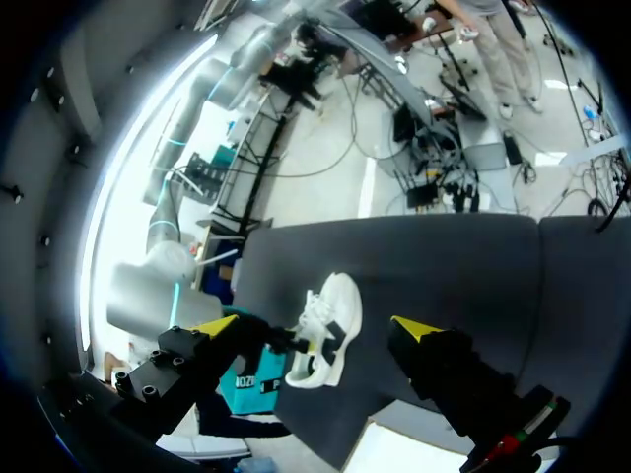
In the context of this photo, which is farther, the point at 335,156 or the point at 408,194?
the point at 335,156

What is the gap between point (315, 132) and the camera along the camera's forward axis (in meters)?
2.630

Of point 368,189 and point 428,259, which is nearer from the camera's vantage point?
point 428,259

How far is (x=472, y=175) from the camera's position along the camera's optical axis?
83.4 centimetres

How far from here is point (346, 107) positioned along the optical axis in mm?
2238

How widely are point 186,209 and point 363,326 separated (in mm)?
3126

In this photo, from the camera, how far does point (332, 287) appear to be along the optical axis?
1.508 feet

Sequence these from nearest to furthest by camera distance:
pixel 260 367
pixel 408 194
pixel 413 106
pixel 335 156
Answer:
pixel 260 367
pixel 413 106
pixel 408 194
pixel 335 156

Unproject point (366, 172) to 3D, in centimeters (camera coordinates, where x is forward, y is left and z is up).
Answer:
(164.1, -42.0, 57.3)

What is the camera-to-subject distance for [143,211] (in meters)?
2.253

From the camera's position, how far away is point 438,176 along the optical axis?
100.4 cm

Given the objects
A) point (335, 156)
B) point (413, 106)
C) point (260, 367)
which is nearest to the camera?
point (260, 367)

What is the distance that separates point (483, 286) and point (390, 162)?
0.994 metres

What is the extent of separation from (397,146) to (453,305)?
1.014 metres

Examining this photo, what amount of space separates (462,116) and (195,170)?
2.943 m

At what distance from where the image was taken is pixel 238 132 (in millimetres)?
2811

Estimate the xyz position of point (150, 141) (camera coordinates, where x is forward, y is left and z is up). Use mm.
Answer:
(2188, 2583, 1563)

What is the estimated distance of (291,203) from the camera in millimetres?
2490

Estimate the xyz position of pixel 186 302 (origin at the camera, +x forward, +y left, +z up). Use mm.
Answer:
(237, 176, -83)

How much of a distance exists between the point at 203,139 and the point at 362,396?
348.6 cm

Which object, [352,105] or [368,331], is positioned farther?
[352,105]

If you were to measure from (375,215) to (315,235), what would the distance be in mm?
894

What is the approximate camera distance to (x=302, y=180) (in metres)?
2.465
